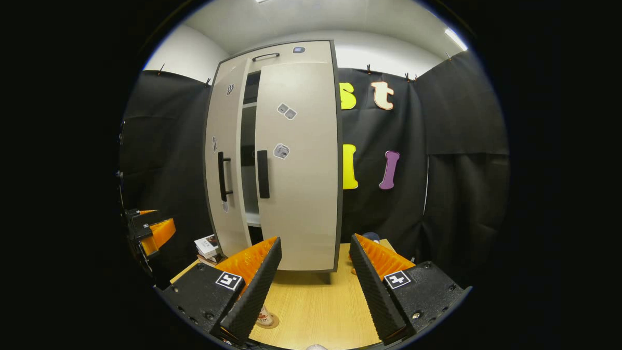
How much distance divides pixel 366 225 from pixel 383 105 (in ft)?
3.219

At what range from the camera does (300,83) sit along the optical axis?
0.397 metres

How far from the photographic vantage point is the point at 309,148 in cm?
41.4

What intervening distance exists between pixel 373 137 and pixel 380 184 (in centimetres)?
35.4

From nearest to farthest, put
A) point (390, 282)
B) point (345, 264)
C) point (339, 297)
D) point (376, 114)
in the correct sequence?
point (390, 282) < point (339, 297) < point (345, 264) < point (376, 114)

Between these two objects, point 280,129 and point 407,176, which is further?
point 407,176

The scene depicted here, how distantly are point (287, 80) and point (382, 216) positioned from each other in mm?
1067

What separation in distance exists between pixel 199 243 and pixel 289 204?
670mm

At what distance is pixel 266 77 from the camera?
40.0cm

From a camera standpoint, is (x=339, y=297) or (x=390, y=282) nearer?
(x=390, y=282)

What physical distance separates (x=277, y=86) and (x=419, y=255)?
1.523 m

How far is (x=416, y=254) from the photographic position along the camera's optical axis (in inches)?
35.96

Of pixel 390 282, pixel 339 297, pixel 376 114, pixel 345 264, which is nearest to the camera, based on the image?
pixel 390 282

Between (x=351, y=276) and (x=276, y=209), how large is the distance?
47.3 cm

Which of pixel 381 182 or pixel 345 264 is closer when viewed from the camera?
pixel 345 264

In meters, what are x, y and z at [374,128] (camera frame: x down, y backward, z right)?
(-0.357, -0.936, 0.416)

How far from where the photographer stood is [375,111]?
0.924 m

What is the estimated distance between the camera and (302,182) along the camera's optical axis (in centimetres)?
42.4

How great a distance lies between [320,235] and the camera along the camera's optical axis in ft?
1.431

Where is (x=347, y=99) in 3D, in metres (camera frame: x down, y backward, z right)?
(-0.588, -0.932, 0.245)

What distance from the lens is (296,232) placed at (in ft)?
1.421

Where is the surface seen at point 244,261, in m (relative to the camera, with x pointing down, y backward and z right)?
(0.073, -0.092, -0.051)

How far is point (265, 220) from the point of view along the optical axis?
1.428 feet
